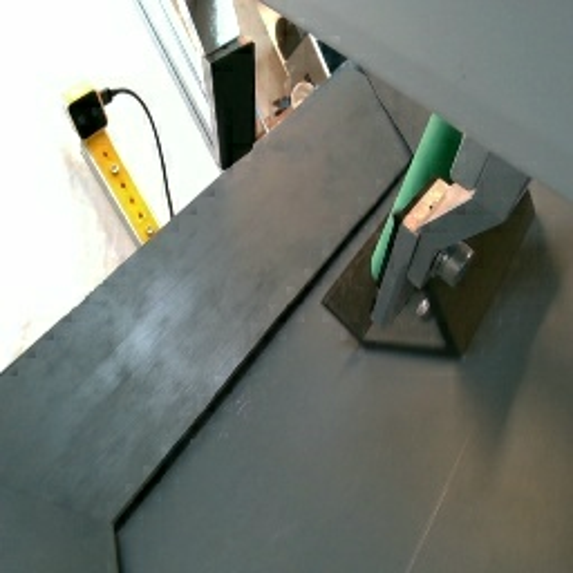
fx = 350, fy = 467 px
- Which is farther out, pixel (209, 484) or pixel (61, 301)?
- pixel (61, 301)
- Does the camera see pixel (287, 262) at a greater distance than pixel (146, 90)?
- nope
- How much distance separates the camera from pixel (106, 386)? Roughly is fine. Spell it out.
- thirty-seven centimetres
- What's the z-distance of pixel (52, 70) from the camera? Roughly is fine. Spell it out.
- fifty-one centimetres
